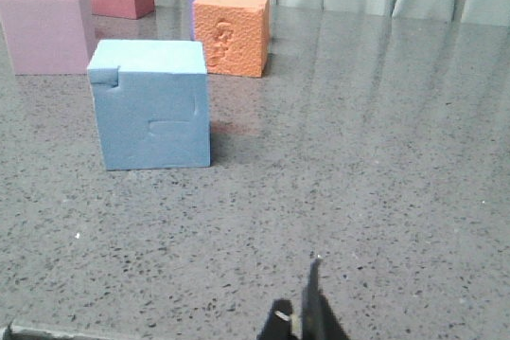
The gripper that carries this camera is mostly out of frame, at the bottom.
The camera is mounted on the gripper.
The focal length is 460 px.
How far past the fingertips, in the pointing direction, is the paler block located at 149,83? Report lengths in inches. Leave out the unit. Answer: 6.4
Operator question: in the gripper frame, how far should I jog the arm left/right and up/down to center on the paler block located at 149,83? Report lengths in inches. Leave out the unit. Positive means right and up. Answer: (-3.2, 1.7)
